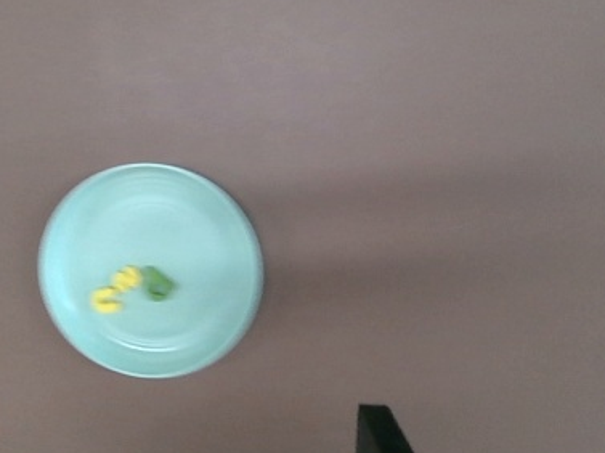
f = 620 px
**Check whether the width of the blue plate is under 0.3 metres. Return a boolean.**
True

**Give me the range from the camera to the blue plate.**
0.576 metres.

